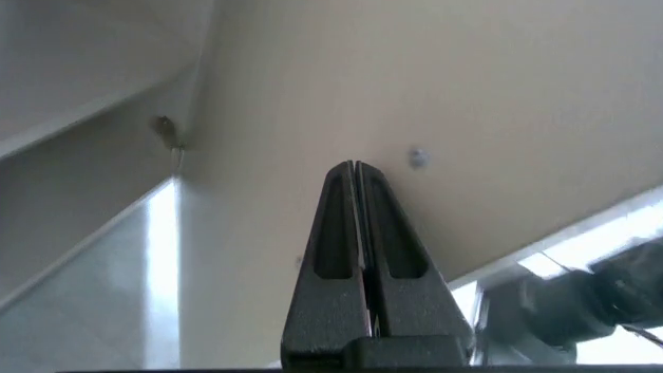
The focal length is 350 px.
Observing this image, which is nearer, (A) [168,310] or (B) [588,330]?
(B) [588,330]

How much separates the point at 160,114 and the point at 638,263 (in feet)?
2.031

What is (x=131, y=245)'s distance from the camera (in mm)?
649

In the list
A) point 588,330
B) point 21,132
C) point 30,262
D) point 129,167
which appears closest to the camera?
point 21,132

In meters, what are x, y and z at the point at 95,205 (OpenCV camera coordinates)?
(-0.370, 0.030, 0.532)

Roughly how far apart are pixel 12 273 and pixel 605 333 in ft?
2.351

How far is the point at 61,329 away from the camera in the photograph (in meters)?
0.543

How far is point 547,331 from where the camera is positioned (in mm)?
382

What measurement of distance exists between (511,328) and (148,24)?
0.567 m

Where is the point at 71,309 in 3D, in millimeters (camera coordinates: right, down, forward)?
(-433, 204, 561)

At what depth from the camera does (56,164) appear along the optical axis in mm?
534

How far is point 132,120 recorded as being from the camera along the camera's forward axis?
560 millimetres

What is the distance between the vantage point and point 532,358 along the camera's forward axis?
38.0 centimetres

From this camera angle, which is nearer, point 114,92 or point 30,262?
point 114,92

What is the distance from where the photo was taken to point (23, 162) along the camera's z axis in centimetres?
51.7

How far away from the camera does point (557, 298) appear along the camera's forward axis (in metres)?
0.377

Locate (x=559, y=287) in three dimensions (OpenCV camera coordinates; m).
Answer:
(0.253, 0.113, 0.379)

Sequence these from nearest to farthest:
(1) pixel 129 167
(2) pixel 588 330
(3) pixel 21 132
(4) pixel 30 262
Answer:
(3) pixel 21 132 → (2) pixel 588 330 → (4) pixel 30 262 → (1) pixel 129 167

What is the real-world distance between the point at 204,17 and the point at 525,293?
0.501m

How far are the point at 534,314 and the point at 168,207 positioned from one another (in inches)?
26.21

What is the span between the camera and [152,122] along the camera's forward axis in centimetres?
54.5

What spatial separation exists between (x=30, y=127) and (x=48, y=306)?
1.365 feet

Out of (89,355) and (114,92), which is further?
(89,355)
